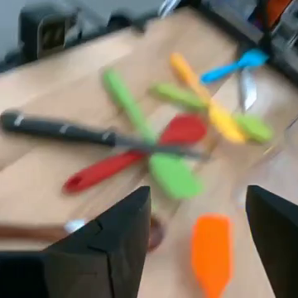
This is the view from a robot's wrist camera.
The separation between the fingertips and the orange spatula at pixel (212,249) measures 14cm.
